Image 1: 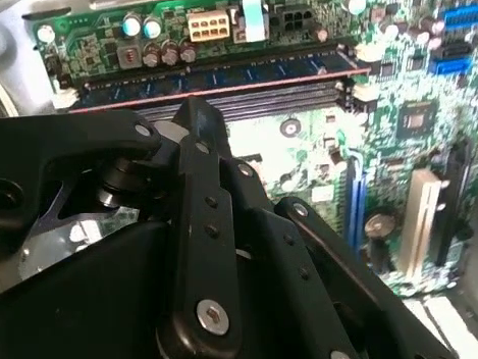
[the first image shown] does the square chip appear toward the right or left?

Right.

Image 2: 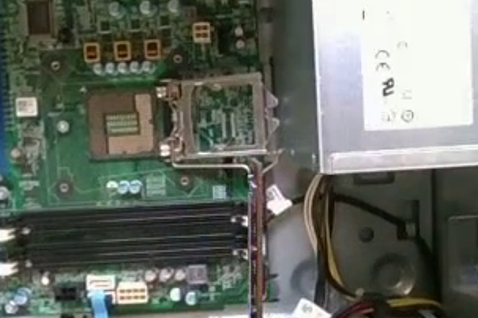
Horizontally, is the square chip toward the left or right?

Left.

